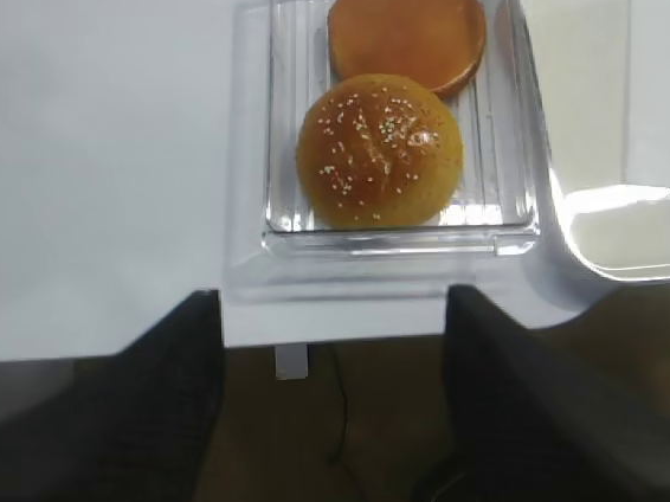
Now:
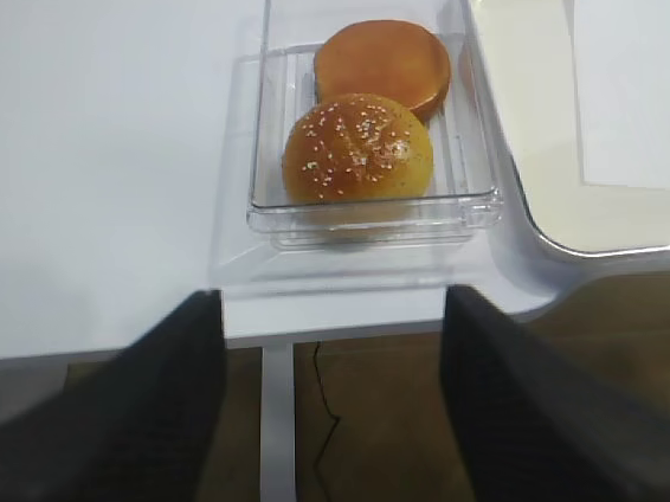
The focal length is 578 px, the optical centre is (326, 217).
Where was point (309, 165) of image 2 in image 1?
[327, 169]
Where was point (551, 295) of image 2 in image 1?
[579, 310]
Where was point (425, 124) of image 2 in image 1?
[453, 102]
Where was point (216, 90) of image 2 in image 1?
[218, 47]
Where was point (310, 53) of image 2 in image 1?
[324, 1]
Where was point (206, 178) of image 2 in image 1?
[214, 161]
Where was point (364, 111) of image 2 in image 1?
[387, 107]
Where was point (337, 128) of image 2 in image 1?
[358, 127]
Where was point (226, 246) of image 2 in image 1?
[240, 244]
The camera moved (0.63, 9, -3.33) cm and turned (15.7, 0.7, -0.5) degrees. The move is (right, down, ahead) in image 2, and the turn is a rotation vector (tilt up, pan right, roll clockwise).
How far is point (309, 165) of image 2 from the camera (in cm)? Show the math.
Match in image 1: (327, 169)
Lens distortion: small
Without the rotation = (327, 169) rotated by (-15.7, -0.7, 0.5) degrees = (320, 329)
Parallax in y = 329 - 165 = 164 px
Pixels from centre = 329 - 217 = 112 px
Depth = (focal length · move down - pixels from centre · move ahead) / parallax = (578 · 9 - 112 · (-3.33)) / 164 = (5202 - (-372.96)) / 164 = 5574.96 / 164 = 34.0 cm
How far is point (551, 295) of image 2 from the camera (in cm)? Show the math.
Match in image 1: (579, 310)
Lens distortion: small
Without the rotation = (579, 310) rotated by (-15.7, -0.7, 0.5) degrees = (591, 486)
Parallax in y = 486 - 295 = 191 px
Pixels from centre = 486 - 217 = 269 px
Depth = (focal length · move down - pixels from centre · move ahead) / parallax = (578 · 9 - 269 · (-3.33)) / 191 = (5202 - (-895.77)) / 191 = 6097.77 / 191 = 31.9 cm
